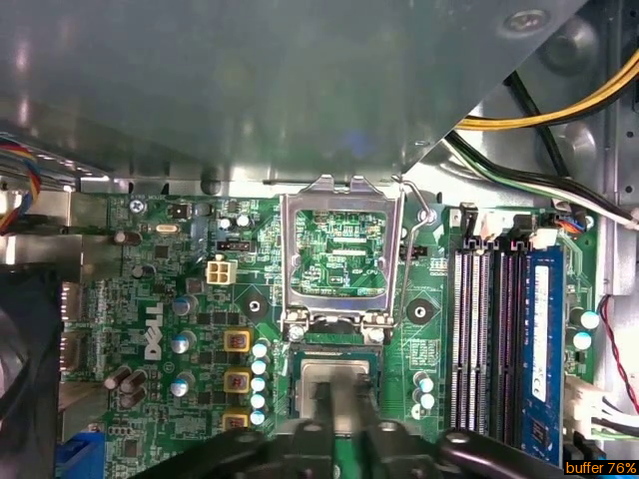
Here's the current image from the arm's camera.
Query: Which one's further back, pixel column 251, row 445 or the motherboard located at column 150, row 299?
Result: The motherboard located at column 150, row 299
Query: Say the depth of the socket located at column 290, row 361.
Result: 17.7 cm
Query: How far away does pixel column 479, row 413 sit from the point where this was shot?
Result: 17.6 cm
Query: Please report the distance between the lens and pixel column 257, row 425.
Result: 17.6 cm
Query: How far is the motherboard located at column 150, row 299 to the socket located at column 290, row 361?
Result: 7.0 cm
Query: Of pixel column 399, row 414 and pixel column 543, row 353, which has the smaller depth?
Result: Pixel column 543, row 353
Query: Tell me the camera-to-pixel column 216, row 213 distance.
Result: 18.2 cm
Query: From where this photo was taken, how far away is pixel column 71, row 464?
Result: 15.8 cm
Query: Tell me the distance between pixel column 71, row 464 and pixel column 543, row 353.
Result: 19.5 cm
